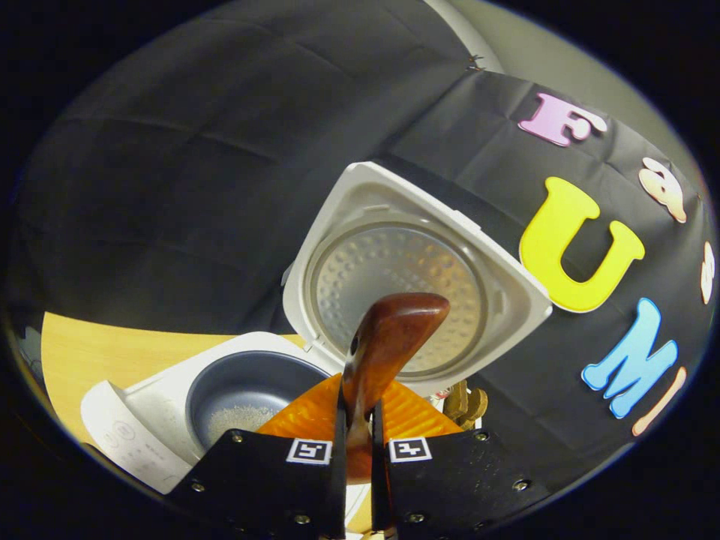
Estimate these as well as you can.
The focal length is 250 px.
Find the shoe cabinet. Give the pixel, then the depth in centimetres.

I can't spot any shoe cabinet.

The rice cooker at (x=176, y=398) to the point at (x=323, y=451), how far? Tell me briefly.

Around 28.8 cm, point to point.

